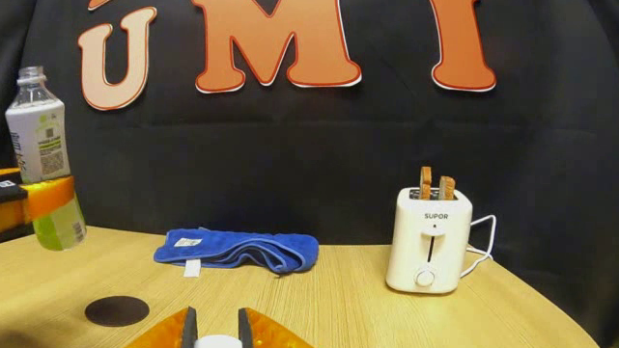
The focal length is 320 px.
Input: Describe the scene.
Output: A light wooden table stands in front of a black backdrop decorated with large orange letters. On it are a white toaster with bread sticking out, a folded blue cloth and a dark round spot. At the left, a gripper holds a bottle, and another gripper's fingers show at the bottom edge.
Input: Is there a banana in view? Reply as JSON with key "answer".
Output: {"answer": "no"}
Input: distance from camera to the toaster at column 428, row 238?
Output: 39.3 cm.
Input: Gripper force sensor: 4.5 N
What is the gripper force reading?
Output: The gripper force reading is 4.5 N.
Input: Quick one: depth of the folded blue cloth at column 238, row 249?
Output: 52.6 cm.
Input: Can you tell how far the surface at column 163, row 294 is from the camera?
Output: 39.2 cm.
